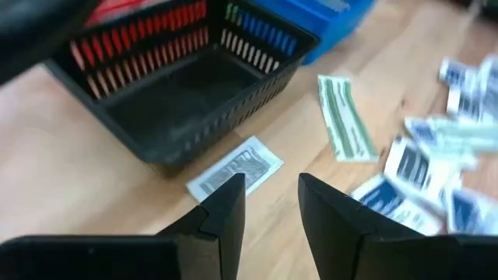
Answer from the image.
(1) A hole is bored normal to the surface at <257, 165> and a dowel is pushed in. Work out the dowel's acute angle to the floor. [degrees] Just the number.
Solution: 89
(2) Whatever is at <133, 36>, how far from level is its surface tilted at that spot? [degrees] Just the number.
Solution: 79
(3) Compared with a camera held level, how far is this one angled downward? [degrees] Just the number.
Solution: 52
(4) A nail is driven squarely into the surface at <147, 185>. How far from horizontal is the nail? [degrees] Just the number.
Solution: 90
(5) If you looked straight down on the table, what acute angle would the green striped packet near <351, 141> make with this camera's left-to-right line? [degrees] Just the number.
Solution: 86
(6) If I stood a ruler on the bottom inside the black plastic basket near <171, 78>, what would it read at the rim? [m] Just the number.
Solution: 0.052
